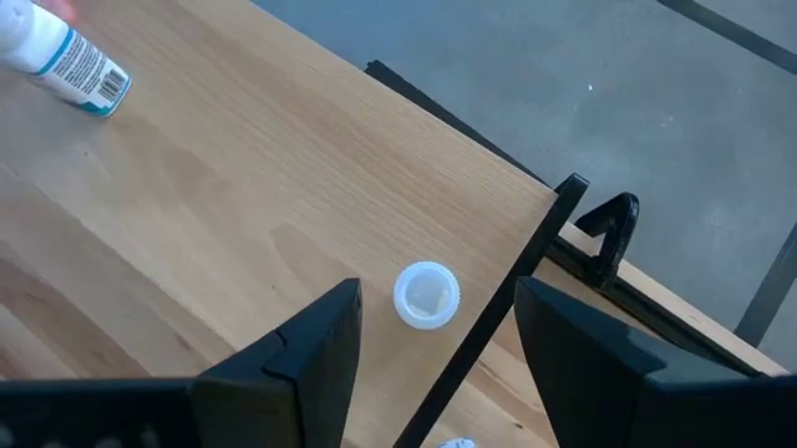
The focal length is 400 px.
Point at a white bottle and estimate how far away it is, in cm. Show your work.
Location: (45, 49)
Edges: (40, 85), (73, 30)
Size in pixels = sqrt((73 - 40)^2 + (85 - 30)^2) = 64 px
Actual size ≈ 3.8 cm
Depth = focal length * actual size / size in pixels = 400 * 3.8 / 64 = 23.8 cm
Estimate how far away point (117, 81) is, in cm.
27.4
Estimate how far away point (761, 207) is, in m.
1.282
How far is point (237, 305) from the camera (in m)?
0.250
